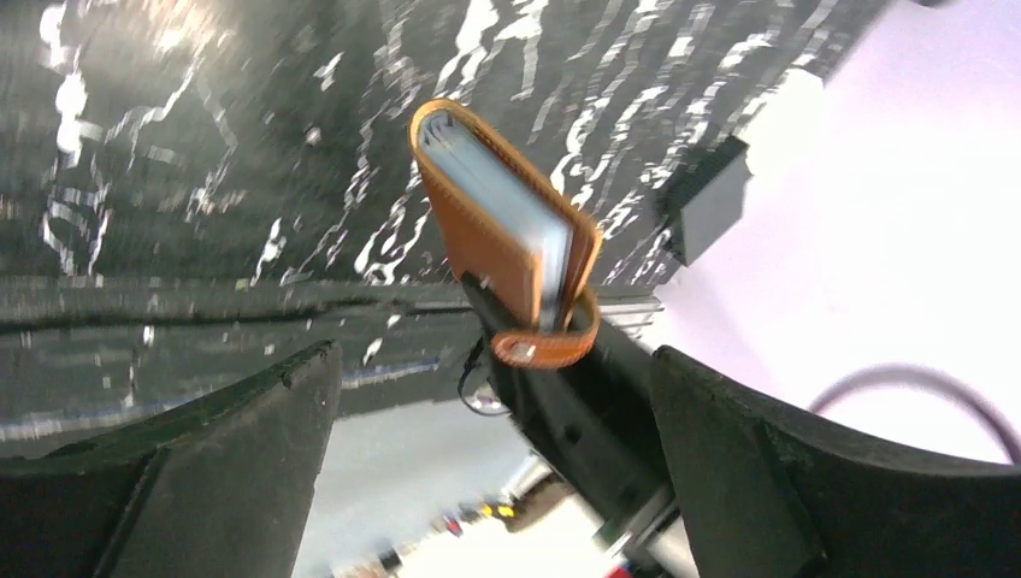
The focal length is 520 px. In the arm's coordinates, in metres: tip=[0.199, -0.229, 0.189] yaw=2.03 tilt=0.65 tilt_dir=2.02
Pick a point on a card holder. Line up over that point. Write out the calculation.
Card holder: at (487, 253)
Where the gripper would land: (263, 95)
Offset right in the picture: about 0.028 m
Offset up in the picture: about -0.009 m
Picture right, in the arm's axes = (cos(yaw), sin(yaw)) = (cos(2.03), sin(2.03)) = (-0.443, 0.896)
Picture up, in the arm's axes = (-sin(yaw), cos(yaw)) = (-0.896, -0.443)
Move = offset right * picture right + offset up * picture up = 0.028 * (-0.443, 0.896) + (-0.009) * (-0.896, -0.443) = (-0.004, 0.029) m
Goal = tip + move = (0.199, -0.229) + (-0.004, 0.029) = (0.195, -0.200) m
Distance to move = sqrt((-0.004)^2 + 0.029^2) = 0.029 m
Already lined up (within 0.02 m)? 0.029 >= 0.02, so no
